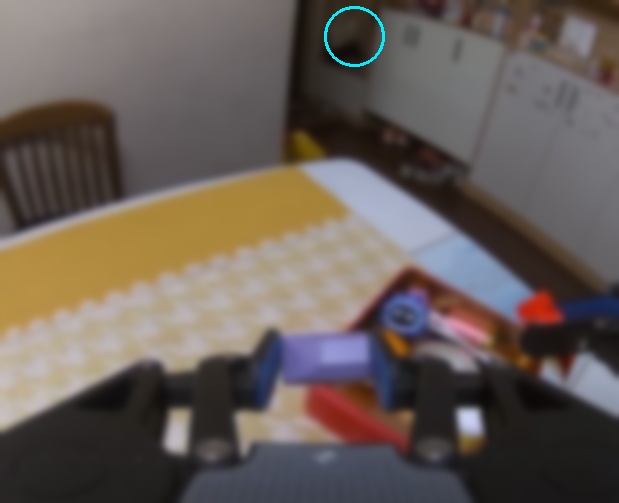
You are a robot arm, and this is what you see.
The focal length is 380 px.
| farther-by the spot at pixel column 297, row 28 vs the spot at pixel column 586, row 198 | 1.223 m. |
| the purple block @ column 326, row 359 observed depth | 0.133 m. |
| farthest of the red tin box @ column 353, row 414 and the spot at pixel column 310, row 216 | The spot at pixel column 310, row 216. |
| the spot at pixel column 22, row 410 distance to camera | 0.268 m. |
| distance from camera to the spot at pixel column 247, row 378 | 0.103 m. |
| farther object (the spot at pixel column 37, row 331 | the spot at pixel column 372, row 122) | The spot at pixel column 372, row 122. |
